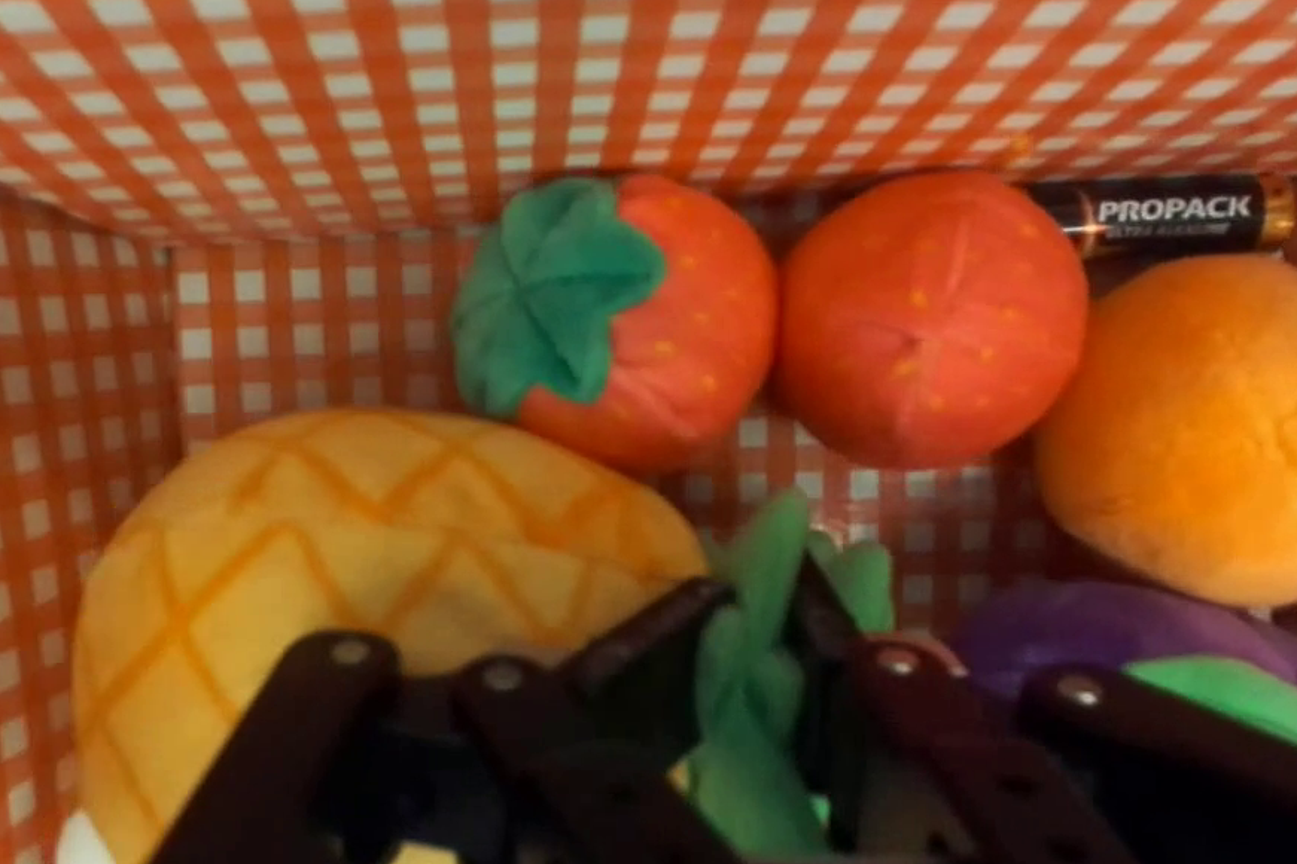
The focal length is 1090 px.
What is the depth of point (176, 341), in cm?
22.2
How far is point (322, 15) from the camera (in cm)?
12.3
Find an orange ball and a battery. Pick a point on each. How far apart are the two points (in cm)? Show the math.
Orange ball: pixel (1235, 437), depth: about 18.1 cm
Battery: pixel (1177, 213), depth: about 20.1 cm
Difference in the image plane: about 4.2 cm
Depth difference = 20.1 - 18.1 = 2.0 cm
Total distance = sqrt(difference in the image plane^2 + depth difference^2) = sqrt(4.2^2 + 2.0^2) = 4.7 cm
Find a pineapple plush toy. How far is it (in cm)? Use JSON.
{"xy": [373, 545], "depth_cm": 14.2}
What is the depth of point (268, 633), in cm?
13.7
